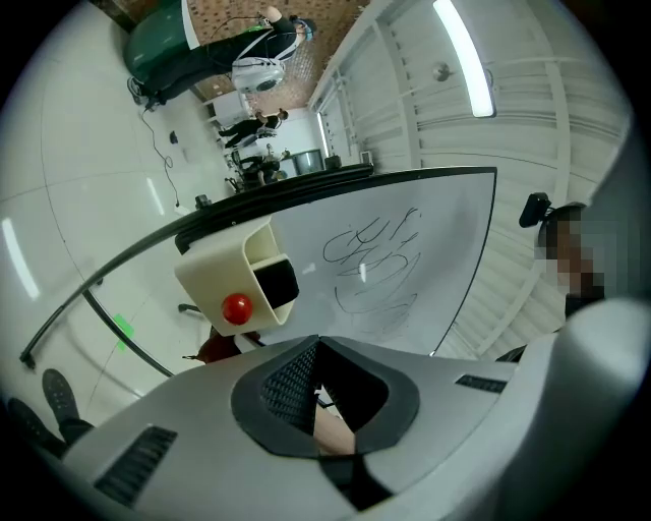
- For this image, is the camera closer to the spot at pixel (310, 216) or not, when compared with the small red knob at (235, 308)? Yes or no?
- No.
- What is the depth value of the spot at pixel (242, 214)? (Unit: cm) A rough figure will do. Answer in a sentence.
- Relative to the camera, the spot at pixel (242, 214) sits at a depth of 21 cm.
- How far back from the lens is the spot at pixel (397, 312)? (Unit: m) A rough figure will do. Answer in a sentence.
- The depth of the spot at pixel (397, 312) is 0.43 m.
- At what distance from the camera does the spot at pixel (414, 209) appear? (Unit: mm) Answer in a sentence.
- In camera coordinates, the spot at pixel (414, 209) has a depth of 272 mm.
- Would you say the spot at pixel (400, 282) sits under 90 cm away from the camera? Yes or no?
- Yes.
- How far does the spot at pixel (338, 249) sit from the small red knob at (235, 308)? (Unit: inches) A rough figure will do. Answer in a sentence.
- The 3D distance between the small red knob at (235, 308) and the spot at pixel (338, 249) comes to 7 in.
